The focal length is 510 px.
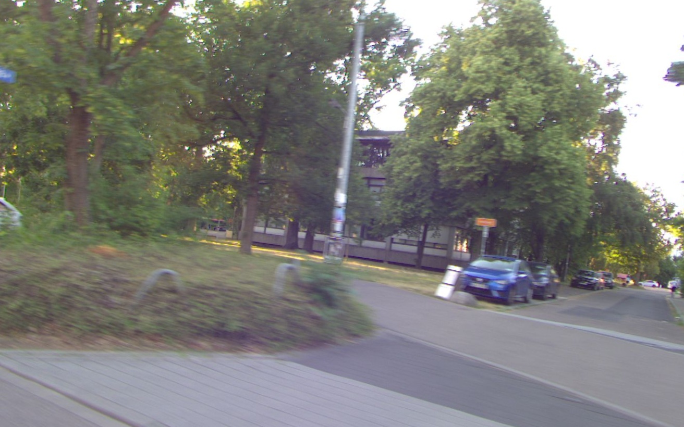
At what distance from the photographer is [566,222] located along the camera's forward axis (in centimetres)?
3223

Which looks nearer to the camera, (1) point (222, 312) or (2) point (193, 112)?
(1) point (222, 312)

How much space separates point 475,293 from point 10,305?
12.5 meters

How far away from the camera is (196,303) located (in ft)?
20.1

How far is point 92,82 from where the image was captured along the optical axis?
38.8 feet

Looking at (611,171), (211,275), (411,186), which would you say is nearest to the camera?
(211,275)

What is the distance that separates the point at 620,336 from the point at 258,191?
45.1 feet

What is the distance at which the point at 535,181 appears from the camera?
25.6 meters

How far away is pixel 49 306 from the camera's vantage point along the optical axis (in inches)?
237

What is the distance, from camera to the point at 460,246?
47.3 m

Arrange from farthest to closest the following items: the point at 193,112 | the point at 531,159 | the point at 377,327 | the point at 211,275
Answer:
the point at 531,159
the point at 193,112
the point at 377,327
the point at 211,275

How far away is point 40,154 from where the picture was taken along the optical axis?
28.0 m

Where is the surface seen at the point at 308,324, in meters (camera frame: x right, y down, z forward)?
(-0.41, 1.35, 6.41)

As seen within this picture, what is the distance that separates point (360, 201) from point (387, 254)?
2940cm

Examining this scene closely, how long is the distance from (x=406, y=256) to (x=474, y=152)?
21.5m

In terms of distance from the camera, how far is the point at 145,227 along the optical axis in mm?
11246

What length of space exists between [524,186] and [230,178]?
1504 cm

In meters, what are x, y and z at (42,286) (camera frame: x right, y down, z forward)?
(-3.52, 0.83, 6.09)

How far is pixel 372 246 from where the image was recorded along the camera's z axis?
48.9 metres

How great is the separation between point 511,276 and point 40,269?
13.0m

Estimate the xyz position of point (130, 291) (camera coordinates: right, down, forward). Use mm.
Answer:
(-2632, 944, 6400)

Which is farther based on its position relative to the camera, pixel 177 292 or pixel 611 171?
pixel 611 171

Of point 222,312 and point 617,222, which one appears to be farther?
point 617,222
